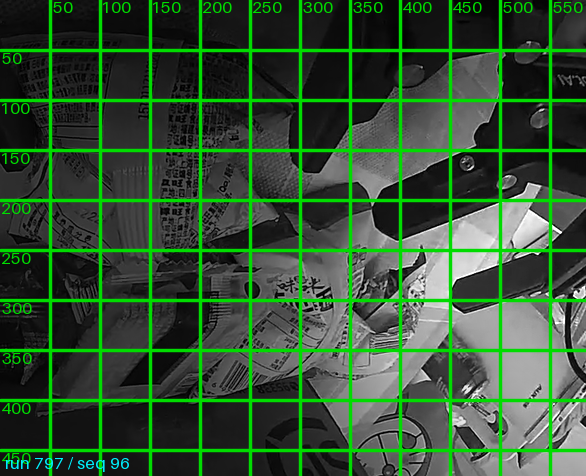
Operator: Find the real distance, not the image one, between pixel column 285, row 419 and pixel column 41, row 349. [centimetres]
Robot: 15.1 cm
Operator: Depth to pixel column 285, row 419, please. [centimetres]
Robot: 23.8 cm
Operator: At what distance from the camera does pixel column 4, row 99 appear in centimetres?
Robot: 8.0 cm
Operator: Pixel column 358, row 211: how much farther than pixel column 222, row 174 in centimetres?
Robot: 9.3 cm
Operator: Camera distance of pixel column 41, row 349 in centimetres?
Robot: 12.9 cm
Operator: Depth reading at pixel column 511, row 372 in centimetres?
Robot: 60.5 cm
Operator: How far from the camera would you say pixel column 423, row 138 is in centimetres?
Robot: 25.1 cm
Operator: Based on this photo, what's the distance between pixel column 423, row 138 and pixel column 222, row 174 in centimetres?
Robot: 16.6 cm
